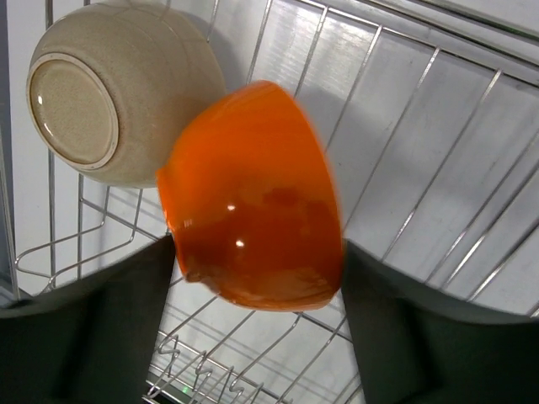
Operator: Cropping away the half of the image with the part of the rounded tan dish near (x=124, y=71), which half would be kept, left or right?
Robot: Right.
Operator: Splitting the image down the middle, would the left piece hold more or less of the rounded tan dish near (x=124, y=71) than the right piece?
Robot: More.
